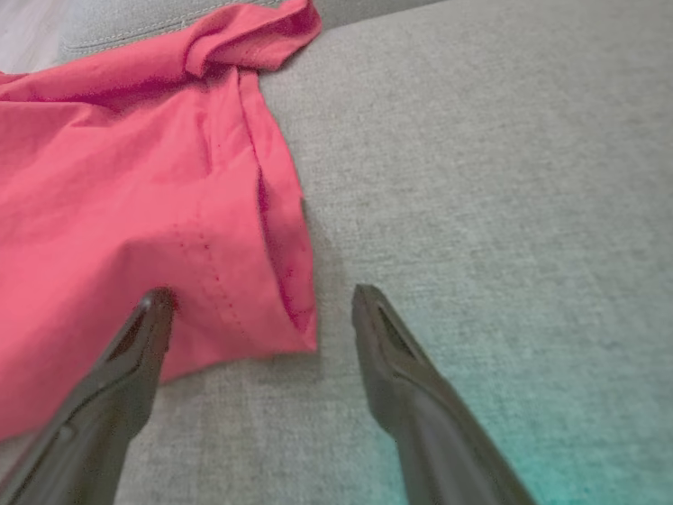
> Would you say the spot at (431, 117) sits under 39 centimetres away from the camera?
yes
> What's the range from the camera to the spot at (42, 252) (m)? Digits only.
0.135
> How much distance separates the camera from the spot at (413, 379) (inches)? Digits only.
3.3
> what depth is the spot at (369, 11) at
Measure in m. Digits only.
0.356
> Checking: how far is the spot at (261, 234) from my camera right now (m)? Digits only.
0.113
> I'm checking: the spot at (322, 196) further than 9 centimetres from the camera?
yes
